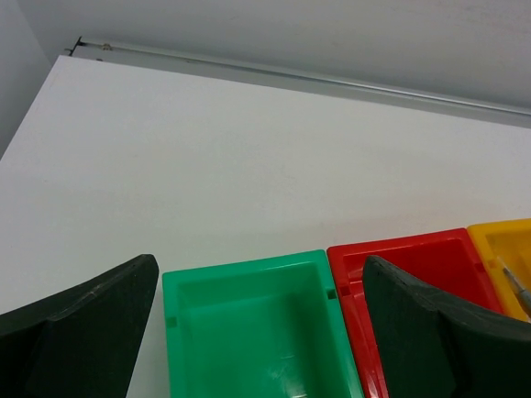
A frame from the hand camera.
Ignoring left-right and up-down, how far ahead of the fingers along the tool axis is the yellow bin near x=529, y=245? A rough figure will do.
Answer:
5 inches
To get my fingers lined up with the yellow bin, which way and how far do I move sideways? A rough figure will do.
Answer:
Right by 10 inches
